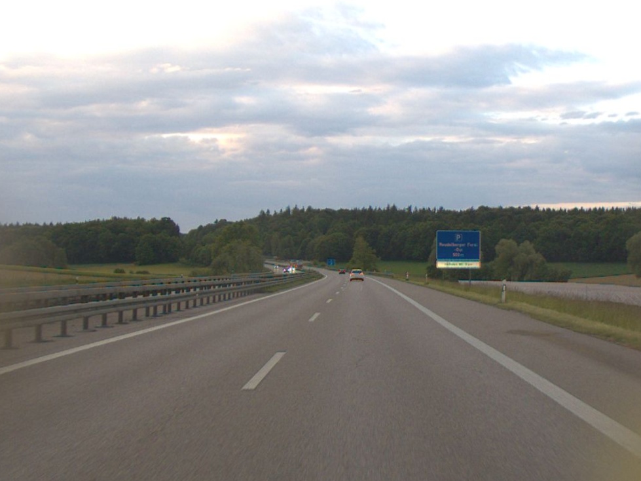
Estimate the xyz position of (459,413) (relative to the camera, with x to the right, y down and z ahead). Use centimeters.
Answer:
(147, 174, 1107)

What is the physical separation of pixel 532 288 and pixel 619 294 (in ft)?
54.0

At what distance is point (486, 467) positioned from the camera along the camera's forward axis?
8099mm

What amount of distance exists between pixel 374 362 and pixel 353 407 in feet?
18.6

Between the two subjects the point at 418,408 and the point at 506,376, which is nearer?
the point at 418,408

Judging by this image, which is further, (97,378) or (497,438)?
(97,378)

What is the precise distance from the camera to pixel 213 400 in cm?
1232

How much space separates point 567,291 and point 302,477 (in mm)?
33632

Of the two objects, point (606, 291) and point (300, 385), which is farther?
point (606, 291)

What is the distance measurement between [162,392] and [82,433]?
10.6 feet

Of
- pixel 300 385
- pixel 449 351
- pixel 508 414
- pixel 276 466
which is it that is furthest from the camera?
pixel 449 351

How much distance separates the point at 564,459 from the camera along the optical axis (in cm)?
845

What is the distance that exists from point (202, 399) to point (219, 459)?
4031 millimetres

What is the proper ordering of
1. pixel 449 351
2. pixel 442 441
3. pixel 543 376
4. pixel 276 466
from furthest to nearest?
pixel 449 351
pixel 543 376
pixel 442 441
pixel 276 466

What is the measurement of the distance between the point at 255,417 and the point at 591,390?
478 cm

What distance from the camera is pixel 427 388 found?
1332 cm

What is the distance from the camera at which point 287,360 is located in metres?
17.5

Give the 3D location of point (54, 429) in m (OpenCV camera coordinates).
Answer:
(-2.49, 1.70, 10.09)

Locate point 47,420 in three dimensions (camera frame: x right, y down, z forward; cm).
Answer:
(-271, 171, 1071)

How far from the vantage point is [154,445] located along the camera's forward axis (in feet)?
30.1

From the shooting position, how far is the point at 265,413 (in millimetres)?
11205

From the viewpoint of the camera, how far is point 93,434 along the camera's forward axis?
386 inches

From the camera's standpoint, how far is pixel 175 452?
885 cm
